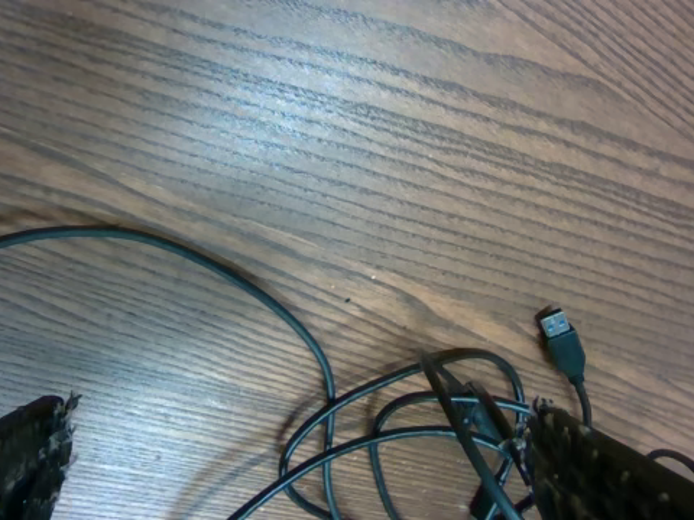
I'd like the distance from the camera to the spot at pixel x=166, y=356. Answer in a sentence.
Its depth is about 19.1 centimeters.
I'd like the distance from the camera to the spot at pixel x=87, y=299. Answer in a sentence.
Its depth is about 17.3 centimeters.
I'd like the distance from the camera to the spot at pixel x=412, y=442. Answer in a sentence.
Its depth is about 25.5 centimeters.
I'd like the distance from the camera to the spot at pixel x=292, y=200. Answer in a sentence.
Its depth is about 19.1 centimeters.
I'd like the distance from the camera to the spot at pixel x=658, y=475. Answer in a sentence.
Its depth is about 6.9 centimeters.
